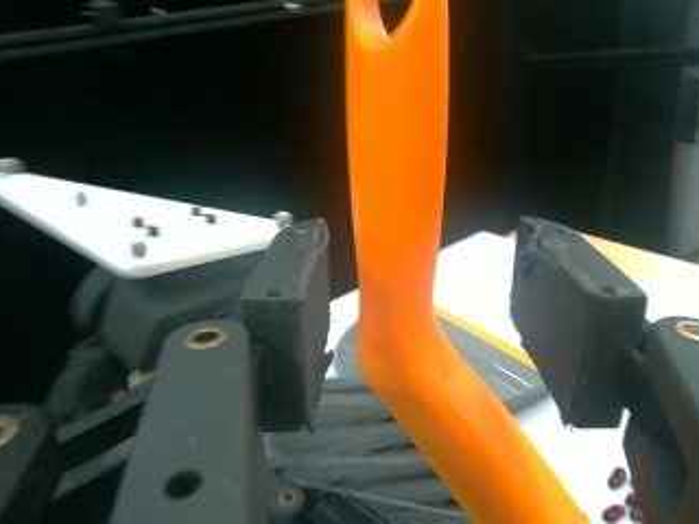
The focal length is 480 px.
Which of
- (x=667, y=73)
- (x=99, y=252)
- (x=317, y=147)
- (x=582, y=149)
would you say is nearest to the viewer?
(x=99, y=252)

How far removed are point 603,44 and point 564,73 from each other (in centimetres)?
11.9

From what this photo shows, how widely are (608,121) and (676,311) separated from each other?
3.519ft

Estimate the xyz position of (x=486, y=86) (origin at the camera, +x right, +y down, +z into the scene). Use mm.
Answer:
(414, -531, 1402)

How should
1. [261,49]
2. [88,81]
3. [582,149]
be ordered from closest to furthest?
[88,81] < [261,49] < [582,149]

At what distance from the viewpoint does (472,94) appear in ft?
4.67

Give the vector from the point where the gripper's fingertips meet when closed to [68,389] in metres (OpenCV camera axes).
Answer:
(-0.110, 0.036, 0.053)

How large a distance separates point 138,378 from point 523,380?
29.6cm

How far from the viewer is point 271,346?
0.08 metres

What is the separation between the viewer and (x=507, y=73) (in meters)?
1.37

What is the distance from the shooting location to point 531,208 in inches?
59.72

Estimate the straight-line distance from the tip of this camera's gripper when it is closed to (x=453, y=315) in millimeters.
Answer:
371

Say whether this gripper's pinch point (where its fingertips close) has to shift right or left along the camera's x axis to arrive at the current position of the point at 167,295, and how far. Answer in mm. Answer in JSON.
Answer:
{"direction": "left", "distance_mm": 77}

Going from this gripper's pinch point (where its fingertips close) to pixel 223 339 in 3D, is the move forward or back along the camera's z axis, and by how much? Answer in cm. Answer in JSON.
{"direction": "back", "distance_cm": 4.1}

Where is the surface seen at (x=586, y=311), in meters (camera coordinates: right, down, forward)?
(0.038, 0.008, 0.073)

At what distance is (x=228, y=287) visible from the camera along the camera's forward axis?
6.82 inches

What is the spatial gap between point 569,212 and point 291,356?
5.099 feet

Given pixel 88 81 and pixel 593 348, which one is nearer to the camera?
pixel 593 348

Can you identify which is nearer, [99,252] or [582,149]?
[99,252]

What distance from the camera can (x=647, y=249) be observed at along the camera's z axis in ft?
4.59

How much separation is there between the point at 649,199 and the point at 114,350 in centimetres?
154.7

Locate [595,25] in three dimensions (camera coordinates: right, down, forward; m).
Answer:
(0.662, -0.639, 1.219)

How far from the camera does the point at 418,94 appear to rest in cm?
8.1

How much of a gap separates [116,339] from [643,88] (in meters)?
1.48

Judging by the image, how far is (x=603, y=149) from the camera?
4.331 ft

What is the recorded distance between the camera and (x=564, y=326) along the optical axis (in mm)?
80
